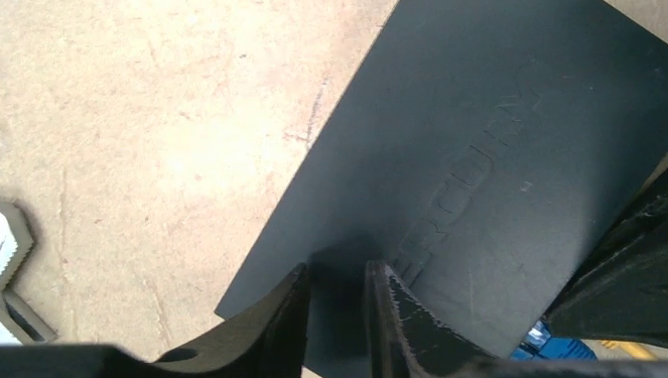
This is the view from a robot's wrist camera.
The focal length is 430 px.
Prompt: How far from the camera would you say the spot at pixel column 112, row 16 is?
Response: around 17 cm

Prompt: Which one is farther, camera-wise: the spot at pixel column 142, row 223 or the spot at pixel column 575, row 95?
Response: the spot at pixel column 142, row 223

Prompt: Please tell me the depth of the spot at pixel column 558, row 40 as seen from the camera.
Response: around 13 cm

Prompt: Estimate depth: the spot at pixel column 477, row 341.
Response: around 15 cm

